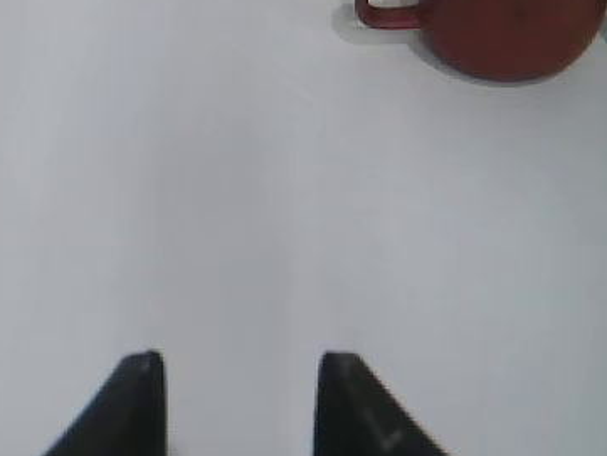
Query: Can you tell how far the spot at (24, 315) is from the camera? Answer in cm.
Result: 32.7
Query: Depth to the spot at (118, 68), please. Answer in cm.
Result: 42.4
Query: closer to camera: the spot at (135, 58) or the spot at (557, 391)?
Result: spot at (557, 391)
